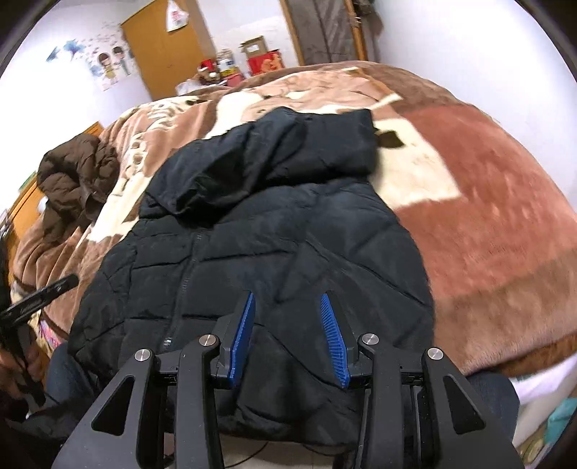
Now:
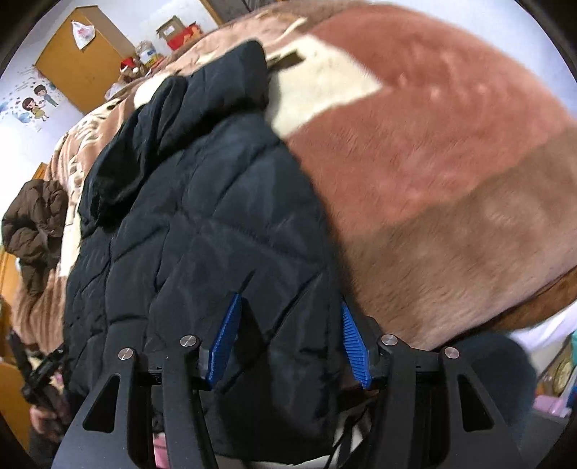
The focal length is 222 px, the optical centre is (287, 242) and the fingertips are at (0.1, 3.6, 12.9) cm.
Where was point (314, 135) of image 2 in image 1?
[412, 219]
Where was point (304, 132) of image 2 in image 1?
[404, 214]
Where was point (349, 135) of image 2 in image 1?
[437, 229]
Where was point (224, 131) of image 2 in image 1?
[344, 189]
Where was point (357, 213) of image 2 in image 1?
[439, 285]
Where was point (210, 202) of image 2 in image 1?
[342, 248]
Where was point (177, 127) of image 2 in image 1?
[295, 165]
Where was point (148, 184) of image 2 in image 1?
[251, 202]
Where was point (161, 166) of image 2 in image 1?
[268, 192]
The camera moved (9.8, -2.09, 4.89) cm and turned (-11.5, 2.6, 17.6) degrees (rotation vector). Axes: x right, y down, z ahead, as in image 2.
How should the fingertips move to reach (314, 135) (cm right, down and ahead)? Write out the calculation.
Match in image 1: (412, 219)
Lens distortion: too large to triangulate
Estimated depth ≈ 19.3 cm
Right of the camera ≈ 2.6 cm
Down from the camera ≈ -10.2 cm
From the fingertips = (right, down, depth) − fingertips = (2.6, -10.2, 19.3) − (0.1, 3.6, 12.9) = (2.5, -13.8, 6.4) cm
Between the fingers? no
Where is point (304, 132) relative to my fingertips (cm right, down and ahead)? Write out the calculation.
Match in image 1: (404, 214)
Lens distortion: too large to triangulate
Estimated depth ≈ 20.2 cm
Right of the camera ≈ 1.8 cm
Down from the camera ≈ -10.9 cm
From the fingertips = (right, down, depth) − fingertips = (1.8, -10.9, 20.2) − (0.1, 3.6, 12.9) = (1.7, -14.5, 7.3) cm
Between the fingers? no
